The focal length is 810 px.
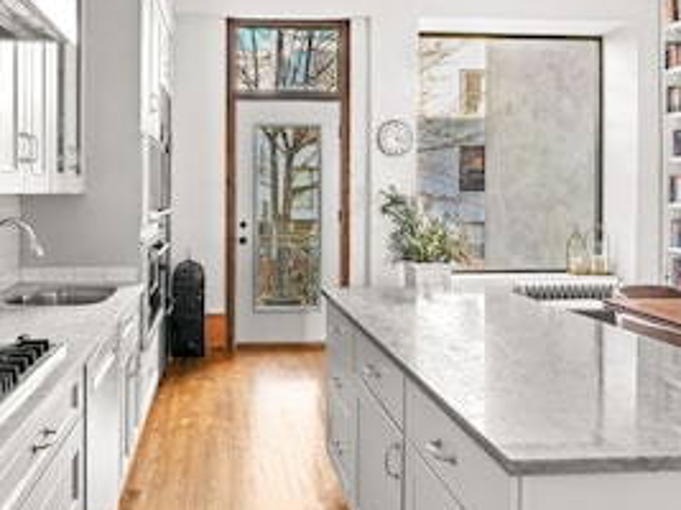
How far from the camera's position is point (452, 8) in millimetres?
6307

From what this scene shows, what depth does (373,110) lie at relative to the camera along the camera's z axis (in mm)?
6222

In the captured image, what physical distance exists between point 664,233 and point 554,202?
846 mm

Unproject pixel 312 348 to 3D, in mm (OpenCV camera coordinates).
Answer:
(-240, 702, 6361)

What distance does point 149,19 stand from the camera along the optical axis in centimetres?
417

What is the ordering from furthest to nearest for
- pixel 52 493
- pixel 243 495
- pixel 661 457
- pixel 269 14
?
1. pixel 269 14
2. pixel 243 495
3. pixel 52 493
4. pixel 661 457

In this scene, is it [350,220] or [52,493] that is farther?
[350,220]

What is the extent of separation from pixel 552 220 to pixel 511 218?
0.36 m

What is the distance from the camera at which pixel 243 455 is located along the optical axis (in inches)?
152

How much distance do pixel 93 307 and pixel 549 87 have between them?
5.12 metres

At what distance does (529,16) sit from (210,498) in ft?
15.3

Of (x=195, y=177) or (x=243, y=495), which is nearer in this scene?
(x=243, y=495)

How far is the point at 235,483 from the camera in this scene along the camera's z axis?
3.50 meters

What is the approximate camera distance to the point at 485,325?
277 centimetres

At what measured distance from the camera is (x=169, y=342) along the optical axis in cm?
579

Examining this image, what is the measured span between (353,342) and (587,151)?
4758 millimetres

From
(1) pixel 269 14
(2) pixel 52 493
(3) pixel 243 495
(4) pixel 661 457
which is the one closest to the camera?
(4) pixel 661 457

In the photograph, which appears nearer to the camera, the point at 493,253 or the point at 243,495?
the point at 243,495

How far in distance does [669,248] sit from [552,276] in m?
0.88

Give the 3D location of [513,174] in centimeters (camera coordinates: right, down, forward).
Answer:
(140, -68, 690)

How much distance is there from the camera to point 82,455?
2133 mm

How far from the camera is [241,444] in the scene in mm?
3998

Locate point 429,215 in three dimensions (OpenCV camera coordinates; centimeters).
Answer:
(69, -33, 661)
